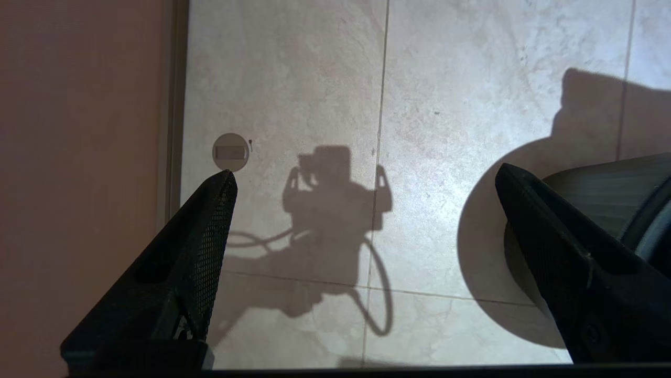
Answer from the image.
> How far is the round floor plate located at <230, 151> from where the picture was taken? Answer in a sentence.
The camera's distance to the round floor plate located at <230, 151> comes out to 516 millimetres.
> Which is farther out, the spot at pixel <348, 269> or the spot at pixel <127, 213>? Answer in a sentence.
Of the spot at pixel <348, 269> and the spot at pixel <127, 213>, the one with the larger depth is the spot at pixel <348, 269>.
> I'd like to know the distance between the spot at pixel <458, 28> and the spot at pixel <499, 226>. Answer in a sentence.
Measured point to point, the spot at pixel <458, 28> and the spot at pixel <499, 226> are 273 millimetres apart.
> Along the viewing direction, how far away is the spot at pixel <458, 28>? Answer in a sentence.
The camera's distance to the spot at pixel <458, 28> comes out to 458 millimetres.
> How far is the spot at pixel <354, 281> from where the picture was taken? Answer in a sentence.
Relative to the camera, the spot at pixel <354, 281> sits at a depth of 494 millimetres.
